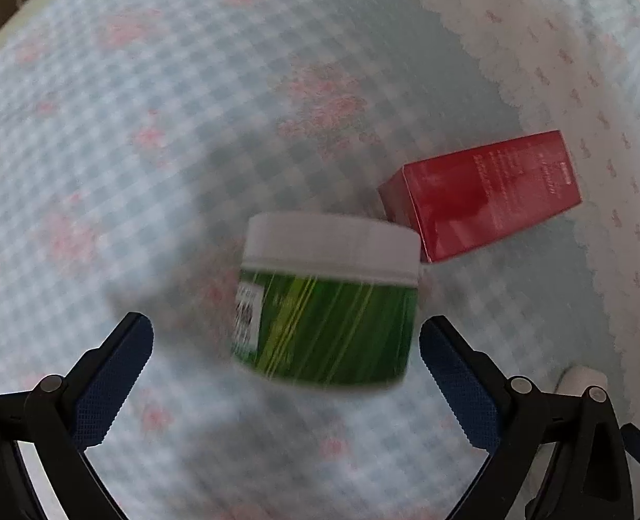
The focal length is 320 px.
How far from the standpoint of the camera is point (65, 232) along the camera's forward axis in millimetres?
123

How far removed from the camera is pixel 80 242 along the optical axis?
0.402 ft

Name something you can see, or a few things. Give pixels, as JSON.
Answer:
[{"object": "white lid", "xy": [331, 246]}, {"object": "red box", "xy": [485, 193]}]

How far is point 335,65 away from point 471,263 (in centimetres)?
11.1

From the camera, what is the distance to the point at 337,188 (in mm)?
129

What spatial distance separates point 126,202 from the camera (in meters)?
0.125

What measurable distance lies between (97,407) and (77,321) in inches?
3.05

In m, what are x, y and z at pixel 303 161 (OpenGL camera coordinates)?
(-0.007, 0.041, -0.129)

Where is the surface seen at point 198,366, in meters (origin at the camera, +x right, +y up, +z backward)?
(-0.049, -0.045, -0.120)

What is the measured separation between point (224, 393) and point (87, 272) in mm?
85

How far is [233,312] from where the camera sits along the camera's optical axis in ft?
0.405

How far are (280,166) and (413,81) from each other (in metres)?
0.080

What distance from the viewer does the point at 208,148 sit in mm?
128

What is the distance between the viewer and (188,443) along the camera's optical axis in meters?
0.116

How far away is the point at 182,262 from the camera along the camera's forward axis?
0.124 meters
